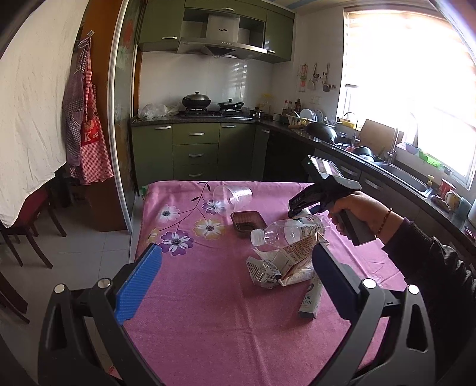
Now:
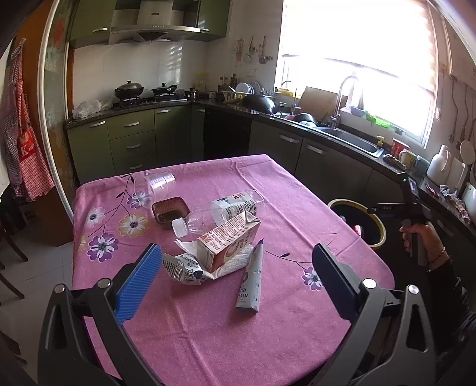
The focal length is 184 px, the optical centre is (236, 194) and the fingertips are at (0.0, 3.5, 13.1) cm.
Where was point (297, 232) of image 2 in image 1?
[352, 257]
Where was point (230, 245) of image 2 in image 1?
[304, 258]
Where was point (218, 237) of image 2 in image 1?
[296, 250]
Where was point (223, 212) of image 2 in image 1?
[295, 230]
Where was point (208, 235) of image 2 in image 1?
[288, 247]
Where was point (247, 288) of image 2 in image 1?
[312, 296]
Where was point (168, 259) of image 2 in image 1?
[253, 262]
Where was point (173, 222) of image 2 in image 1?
[253, 232]
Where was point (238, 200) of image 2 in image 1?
[311, 222]
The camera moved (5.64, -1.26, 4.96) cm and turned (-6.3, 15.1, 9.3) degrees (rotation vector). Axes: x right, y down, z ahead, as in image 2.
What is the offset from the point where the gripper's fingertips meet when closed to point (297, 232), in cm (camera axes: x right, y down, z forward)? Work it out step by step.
Match in image 1: (352, 257)
Lens distortion: too large to triangulate
Estimated depth: about 36.3 cm
Right of the camera: about 12.6 cm
Down from the camera: about 7.8 cm
From the fingertips = (right, down, depth) - fingertips = (12.6, 7.8, 36.3) - (0.0, 3.5, 13.1) = (12.6, 4.3, 23.2) cm
Between the fingers? no
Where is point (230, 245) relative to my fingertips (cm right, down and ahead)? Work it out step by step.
Match in image 1: (304, 258)
Lens distortion: too large to triangulate
Estimated depth: about 25.3 cm
Right of the camera = (x - centre x) * depth / focal length = (230 - 236) * 25.3 / 184 = -0.8 cm
Down from the camera = (y - centre y) * depth / focal length = (245 - 194) * 25.3 / 184 = 7.0 cm
From the fingertips = (right, down, depth) - fingertips = (-0.8, 7.0, 25.3) - (0.0, 3.5, 13.1) = (-0.8, 3.5, 12.2) cm
Between the fingers? no
